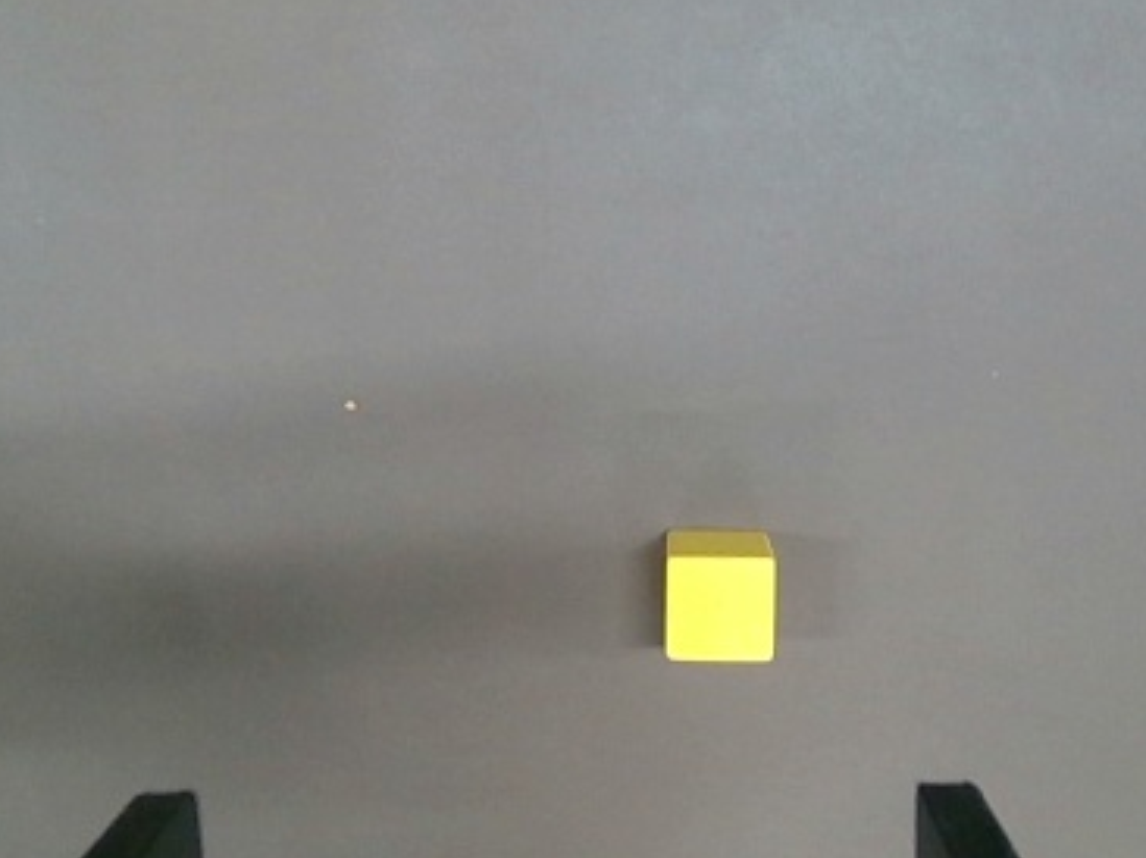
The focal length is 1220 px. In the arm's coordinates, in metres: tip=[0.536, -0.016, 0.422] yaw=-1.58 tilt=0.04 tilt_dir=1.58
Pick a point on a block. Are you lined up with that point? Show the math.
Block: pixel (721, 599)
Where the gripper would land: (641, 390)
Error right in the image ≈ 0.036 m
Error up in the image ≈ -0.088 m
Image right, in the arm's axes = (cos(yaw), sin(yaw)) = (cos(-1.58), sin(-1.58)) = (-0.009, -1.000)
Image up, in the arm's axes = (-sin(yaw), cos(yaw)) = (1.000, -0.009)
Move = error right * image right + error up * image up = 0.036 * (-0.009, -1.000) + (-0.088) * (1.000, -0.009) = (-0.088, -0.035) m
New position = tip + move = (0.536, -0.016) + (-0.088, -0.035) = (0.448, -0.051) m
Distance to move = sqrt((-0.088)^2 + (-0.035)^2) = 0.095 m
Lined up (within 0.02 m)? 0.095 >= 0.02, so no
